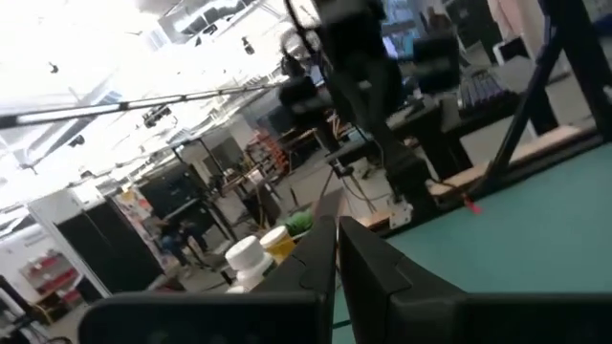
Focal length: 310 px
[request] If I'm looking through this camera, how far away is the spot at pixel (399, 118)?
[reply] 42.2 inches
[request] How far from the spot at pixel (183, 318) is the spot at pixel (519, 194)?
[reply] 26.3 inches
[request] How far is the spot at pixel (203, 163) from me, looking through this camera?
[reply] 172.4 inches
